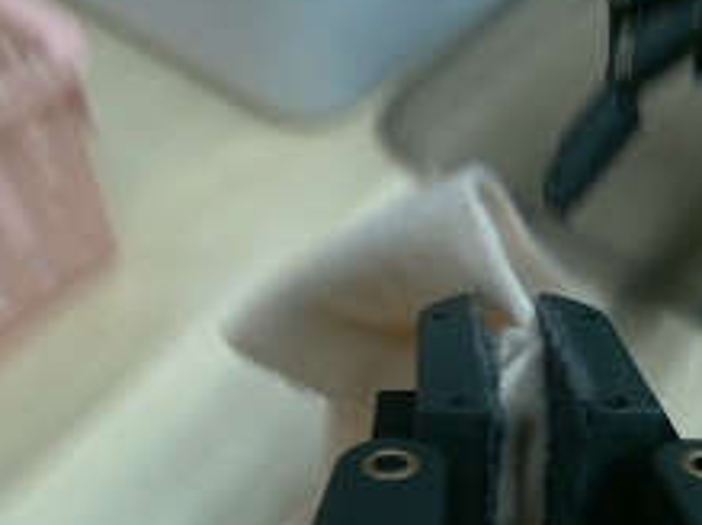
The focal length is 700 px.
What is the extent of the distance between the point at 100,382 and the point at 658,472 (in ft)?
0.621

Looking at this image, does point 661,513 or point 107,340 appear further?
point 107,340

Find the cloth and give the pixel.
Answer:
(376,302)

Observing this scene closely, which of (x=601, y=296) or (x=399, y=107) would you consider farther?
(x=399, y=107)

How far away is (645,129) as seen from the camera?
0.300 meters

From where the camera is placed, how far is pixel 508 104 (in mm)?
307

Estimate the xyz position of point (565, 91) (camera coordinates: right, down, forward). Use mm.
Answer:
(99, -79, 314)

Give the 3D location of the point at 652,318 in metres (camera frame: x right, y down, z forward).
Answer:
(0.109, 0.020, 0.238)

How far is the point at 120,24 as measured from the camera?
1.097ft

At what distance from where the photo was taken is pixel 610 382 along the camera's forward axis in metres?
0.079

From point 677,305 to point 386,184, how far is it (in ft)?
0.394

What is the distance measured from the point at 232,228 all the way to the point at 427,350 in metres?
0.180

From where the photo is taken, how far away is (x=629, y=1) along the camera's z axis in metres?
0.196

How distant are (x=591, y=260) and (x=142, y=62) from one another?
207 millimetres

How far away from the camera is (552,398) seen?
0.089m

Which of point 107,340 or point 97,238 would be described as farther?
point 97,238

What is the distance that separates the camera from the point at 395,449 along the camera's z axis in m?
0.072

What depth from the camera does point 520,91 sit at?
0.313m
